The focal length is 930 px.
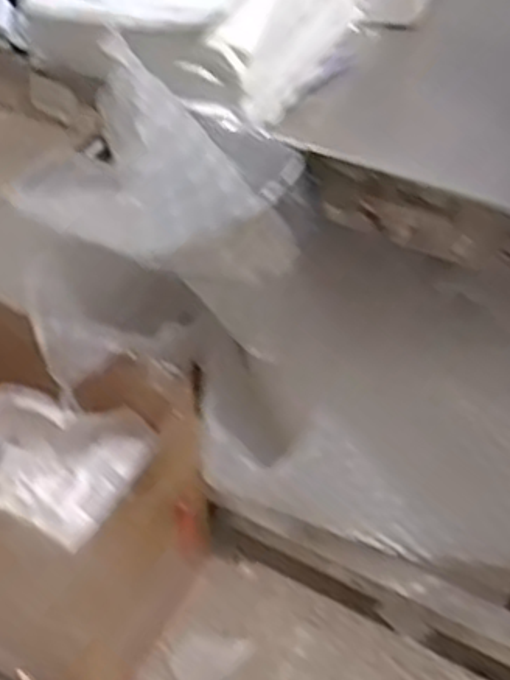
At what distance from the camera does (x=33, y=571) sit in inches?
42.97

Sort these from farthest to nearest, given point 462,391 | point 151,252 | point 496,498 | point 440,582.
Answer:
point 440,582
point 496,498
point 462,391
point 151,252

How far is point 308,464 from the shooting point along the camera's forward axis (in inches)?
48.08

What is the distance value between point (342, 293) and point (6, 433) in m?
0.551

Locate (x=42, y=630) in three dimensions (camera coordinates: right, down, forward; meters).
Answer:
(-0.261, 0.351, 1.184)

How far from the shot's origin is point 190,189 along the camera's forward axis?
0.832 m

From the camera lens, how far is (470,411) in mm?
1142

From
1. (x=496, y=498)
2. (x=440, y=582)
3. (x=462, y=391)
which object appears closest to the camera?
(x=462, y=391)

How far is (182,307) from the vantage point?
147.0 cm

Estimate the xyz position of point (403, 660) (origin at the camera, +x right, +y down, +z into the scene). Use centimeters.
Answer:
(21.4, 45.9, 144.0)

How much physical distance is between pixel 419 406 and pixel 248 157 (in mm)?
422

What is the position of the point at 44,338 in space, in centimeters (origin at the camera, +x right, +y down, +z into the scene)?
(-27.1, -0.4, 119.7)

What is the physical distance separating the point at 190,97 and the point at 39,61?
7.63 inches

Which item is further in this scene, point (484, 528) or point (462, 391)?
point (484, 528)

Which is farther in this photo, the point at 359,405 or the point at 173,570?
the point at 173,570

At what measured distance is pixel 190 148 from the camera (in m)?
0.819

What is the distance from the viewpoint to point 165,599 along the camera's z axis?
145.3 cm

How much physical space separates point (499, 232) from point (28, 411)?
700 millimetres

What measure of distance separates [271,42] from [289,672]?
91.6cm

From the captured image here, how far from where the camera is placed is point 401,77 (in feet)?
3.634

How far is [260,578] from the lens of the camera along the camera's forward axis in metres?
1.481

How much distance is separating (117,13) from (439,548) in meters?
0.868

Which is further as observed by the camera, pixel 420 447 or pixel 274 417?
pixel 274 417
